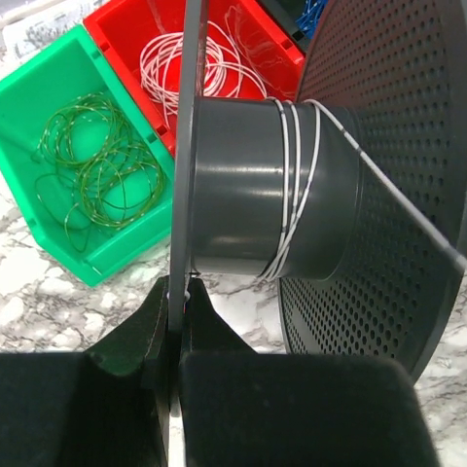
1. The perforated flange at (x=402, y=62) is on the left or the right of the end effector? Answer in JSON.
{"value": "right"}
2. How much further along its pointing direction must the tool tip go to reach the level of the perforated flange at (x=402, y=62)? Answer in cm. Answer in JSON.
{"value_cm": 2.7}
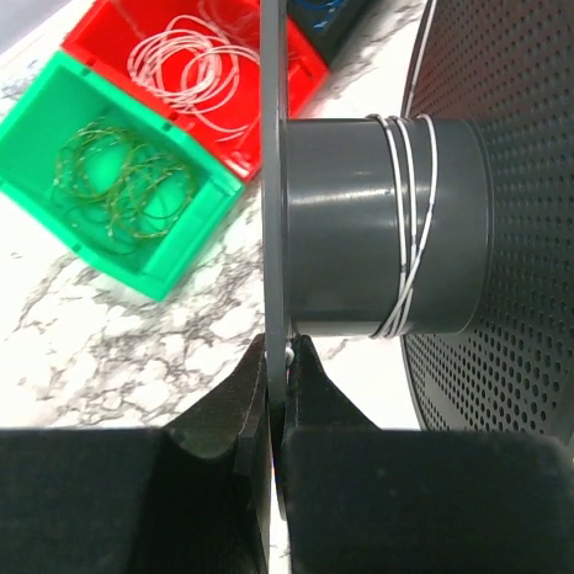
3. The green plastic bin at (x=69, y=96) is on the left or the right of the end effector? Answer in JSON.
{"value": "left"}
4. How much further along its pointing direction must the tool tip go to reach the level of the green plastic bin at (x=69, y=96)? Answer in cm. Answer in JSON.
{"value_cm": 30.7}
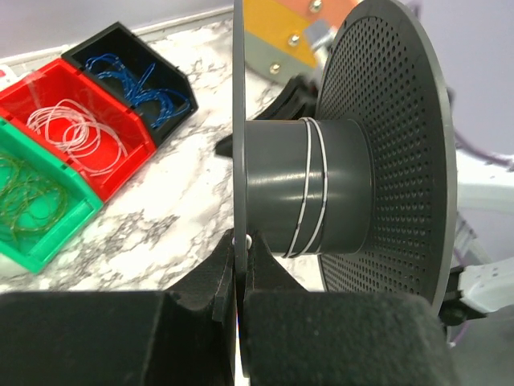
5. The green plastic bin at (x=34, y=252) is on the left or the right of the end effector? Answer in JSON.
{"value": "left"}
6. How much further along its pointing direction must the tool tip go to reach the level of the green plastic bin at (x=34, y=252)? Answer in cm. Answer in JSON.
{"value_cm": 11.2}
